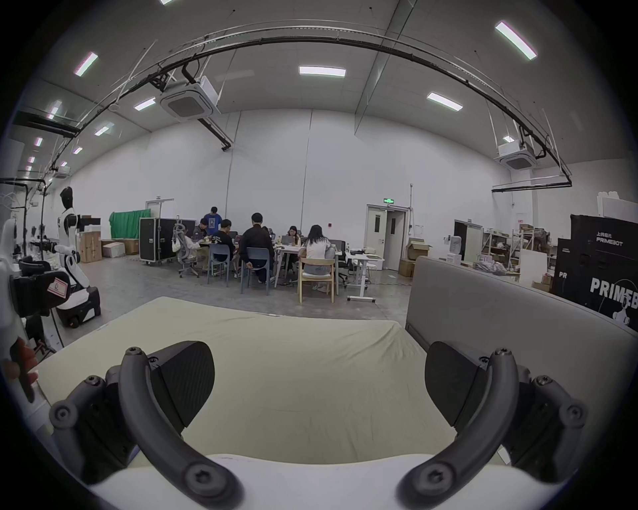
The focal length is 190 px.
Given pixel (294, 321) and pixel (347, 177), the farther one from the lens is pixel (347, 177).
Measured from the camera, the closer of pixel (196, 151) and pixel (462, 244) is pixel (196, 151).
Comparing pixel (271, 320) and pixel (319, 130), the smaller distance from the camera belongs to pixel (271, 320).
